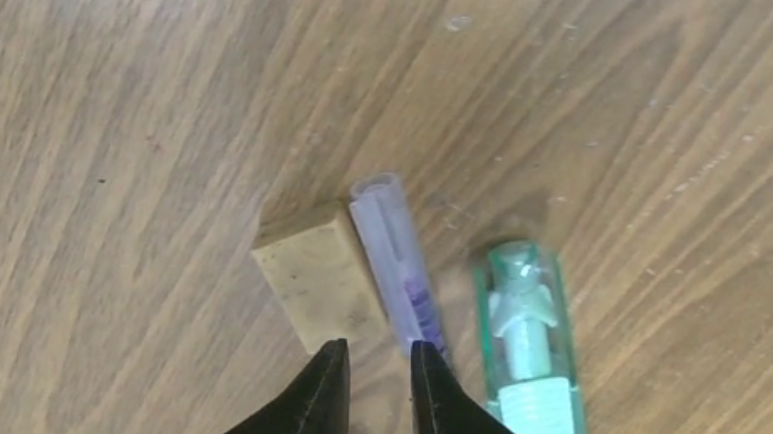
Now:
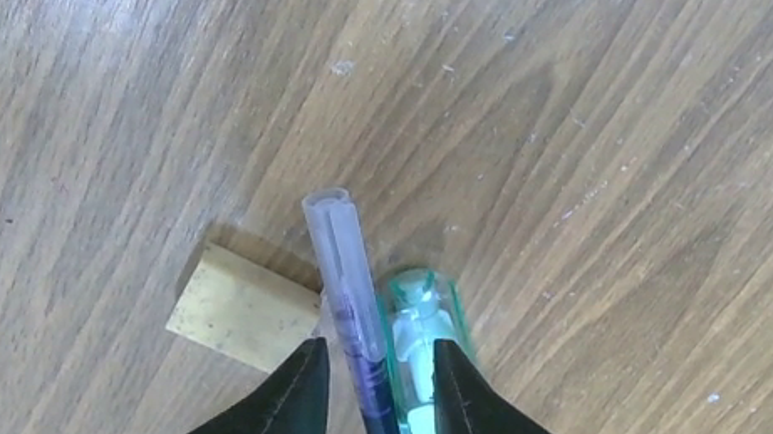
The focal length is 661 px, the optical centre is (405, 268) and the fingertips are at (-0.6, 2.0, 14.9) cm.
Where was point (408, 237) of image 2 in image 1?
[511, 206]
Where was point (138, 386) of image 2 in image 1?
[223, 353]
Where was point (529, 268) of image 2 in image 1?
[635, 243]
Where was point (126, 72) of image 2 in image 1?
[229, 26]
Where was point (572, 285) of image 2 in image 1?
[680, 262]
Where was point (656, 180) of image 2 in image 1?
out of view
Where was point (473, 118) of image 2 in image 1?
[591, 80]
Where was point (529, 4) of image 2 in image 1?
out of view
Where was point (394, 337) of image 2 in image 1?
[490, 312]
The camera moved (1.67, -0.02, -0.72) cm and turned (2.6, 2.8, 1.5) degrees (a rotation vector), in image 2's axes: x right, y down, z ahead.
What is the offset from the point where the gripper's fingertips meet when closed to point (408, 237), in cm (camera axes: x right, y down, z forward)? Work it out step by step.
Match in image 1: (511, 206)
Lens distortion: small
Corrected for the turn = (511, 206) rotated by (-2.6, -2.8, -1.5) degrees = (477, 234)
Shift in x = 477 - 408 = 69 px
Pixels from centre = 477 - 405 = 72 px
Depth = (focal length * move right - pixels from centre * move ahead) / shift = (661 * 1.67 - 72 * (-0.72)) / 69 = (1103.87 - (-51.84)) / 69 = 1155.71 / 69 = 16.7 cm
Right of the camera = (x - centre x) * depth / focal length = (408 - 405) * 16.7 / 661 = 0.1 cm
Down from the camera = (y - centre y) * depth / focal length = (237 - 268) * 16.7 / 661 = -0.8 cm
Offset = (right, down, depth) - fingertips = (0.1, -0.8, 16.7) - (-0.6, 2.0, 14.9) = (0.7, -2.8, 1.8) cm
Would closing now pinch that exact spot? no
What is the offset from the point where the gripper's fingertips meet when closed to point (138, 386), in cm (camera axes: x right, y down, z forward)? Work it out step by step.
Match in image 1: (223, 353)
Lens distortion: small
Corrected for the turn = (223, 353) rotated by (-2.6, -2.8, -1.5) degrees = (189, 390)
Shift in x = 189 - 138 = 51 px
Pixels from centre = 189 - 405 = -216 px
Depth = (focal length * move right - pixels from centre * move ahead) / shift = (661 * 1.67 - (-216) * (-0.72)) / 51 = (1103.87 - 155.52) / 51 = 948.35 / 51 = 18.6 cm
Right of the camera = (x - centre x) * depth / focal length = (138 - 405) * 18.6 / 661 = -7.5 cm
Down from the camera = (y - centre y) * depth / focal length = (386 - 268) * 18.6 / 661 = 3.3 cm
Offset = (right, down, depth) - fingertips = (-7.5, 3.3, 18.6) - (-0.6, 2.0, 14.9) = (-6.9, 1.3, 3.7) cm
Would closing now pinch that exact spot? no
